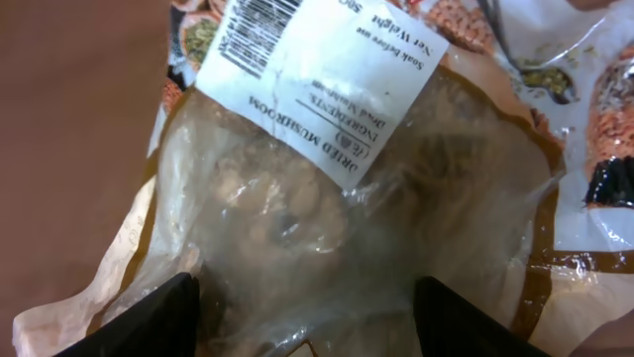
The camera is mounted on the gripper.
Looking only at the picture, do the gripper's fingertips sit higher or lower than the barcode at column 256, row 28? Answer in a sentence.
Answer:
The gripper's fingertips are lower in the picture.
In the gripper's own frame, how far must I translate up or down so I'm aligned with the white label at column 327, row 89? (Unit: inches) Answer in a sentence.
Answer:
The gripper's vertical error to the white label at column 327, row 89, expressed in its own frame, is 2.2 in up.
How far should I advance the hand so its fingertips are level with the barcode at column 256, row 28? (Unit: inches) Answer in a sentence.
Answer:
The remaining forward travel before the fingers are even with the barcode at column 256, row 28 is 1.4 in.
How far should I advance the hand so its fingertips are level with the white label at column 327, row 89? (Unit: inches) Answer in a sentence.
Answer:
The remaining forward travel before the fingers are even with the white label at column 327, row 89 is 1.0 in.
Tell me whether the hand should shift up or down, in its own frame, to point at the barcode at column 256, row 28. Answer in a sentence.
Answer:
In the gripper's own frame, the vertical direction toward the barcode at column 256, row 28 is up.
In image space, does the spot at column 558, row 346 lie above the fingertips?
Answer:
No.
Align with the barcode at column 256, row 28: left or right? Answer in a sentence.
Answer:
The lateral correction needed for the barcode at column 256, row 28 is to the left.
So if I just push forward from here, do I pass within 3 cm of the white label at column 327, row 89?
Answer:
no
